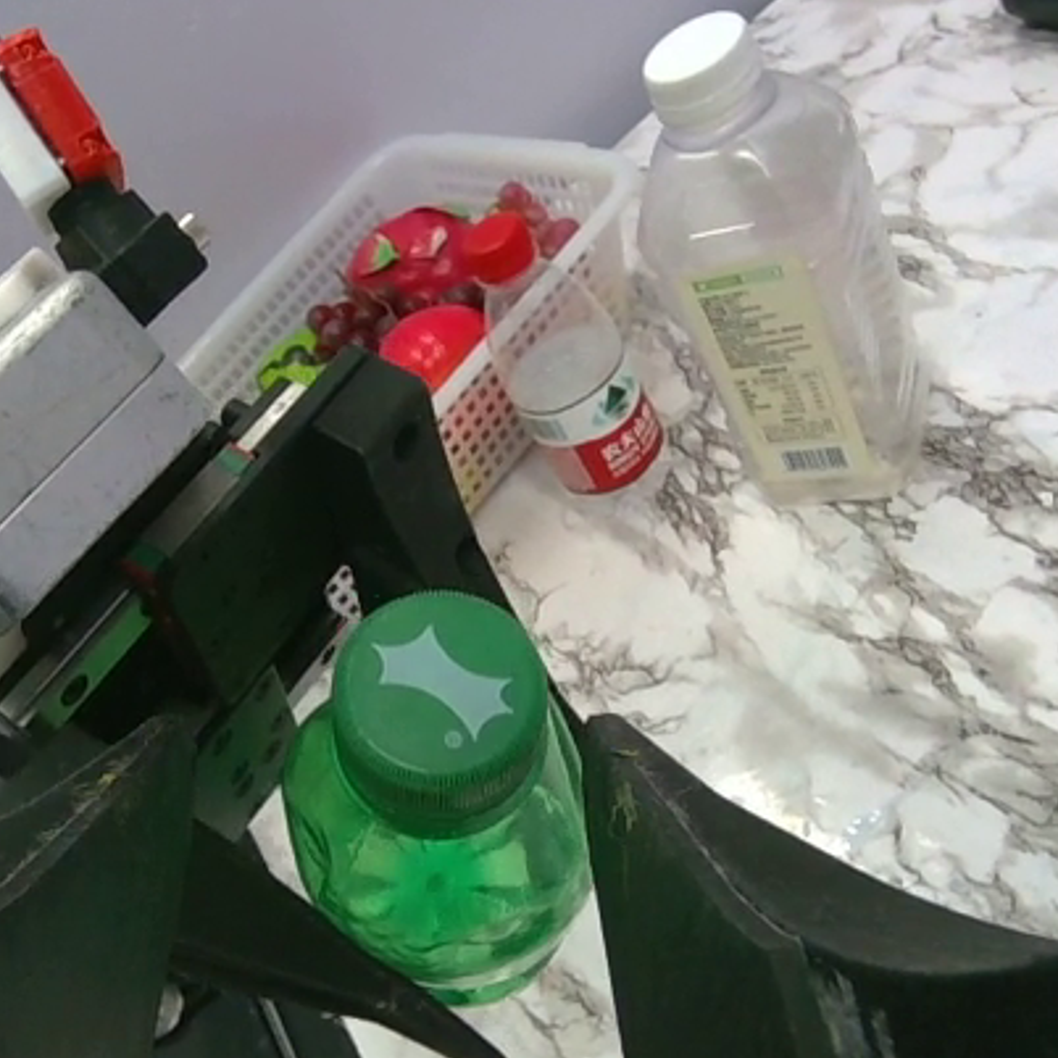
**Which side of the photo, top or bottom, should a crop start from so that the white cap at x=704, y=69 disappears before the small green bottle at x=430, y=788?**
Top.

**If objects are stored in an array ordered by image column, with index 0 at the left, which gets index 0: the small green bottle at x=430, y=788 or the white cap at x=704, y=69?**
The small green bottle.

**A person facing toward the camera: which side of the white cap at x=704, y=69 is the small green bottle at x=430, y=788 on for them, right or left?**
Right.

**Scanning the photo from top to bottom, which of the small green bottle at x=430, y=788 or the white cap at x=704, y=69 would you reach first?**
The white cap.

**A gripper starting at the camera moves straight at a fixed speed. Which of the small green bottle at x=430, y=788 or the white cap at x=704, y=69 takes more time to reach?**
The white cap.

